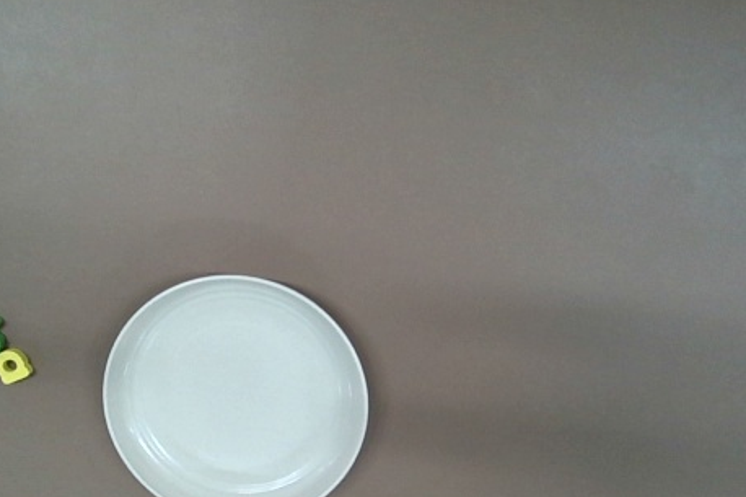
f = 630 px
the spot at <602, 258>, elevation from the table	0.0 centimetres.
